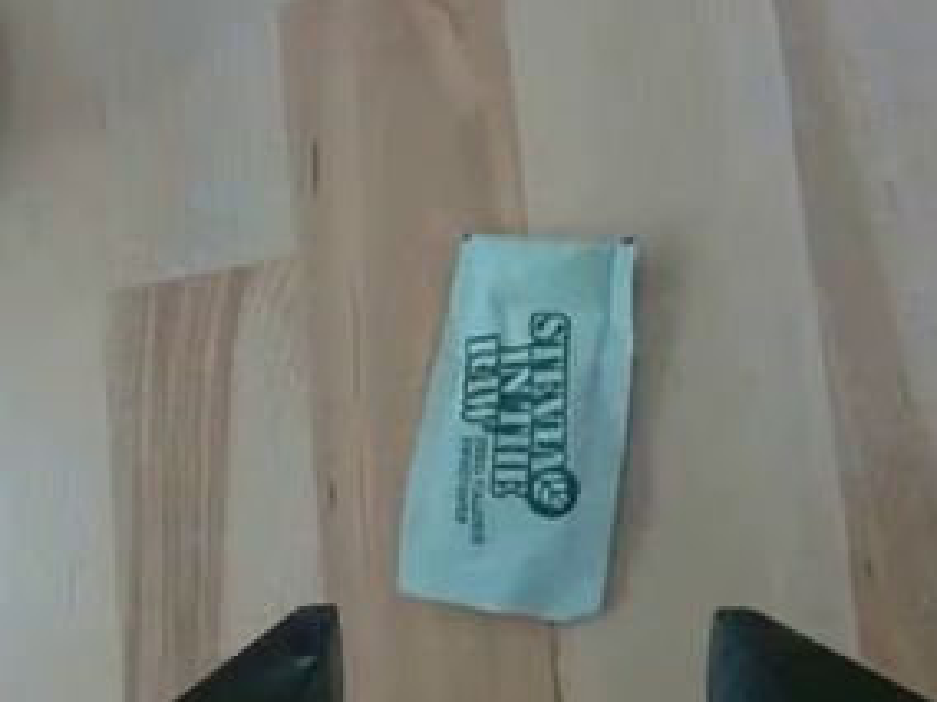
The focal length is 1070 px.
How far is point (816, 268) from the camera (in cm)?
16.3
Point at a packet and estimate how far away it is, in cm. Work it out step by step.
Pixel: (516, 472)
Edges: (494, 612), (551, 237)
Span in the image = sqrt((551 - 494)**2 + (612 - 237)**2) = 379 px
True span ~ 6.3 cm
Depth = focal length * true span / span in the image = 1070 * 6.3 / 379 = 17.8 cm
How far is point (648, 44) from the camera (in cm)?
17.4
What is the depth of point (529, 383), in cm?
17.6
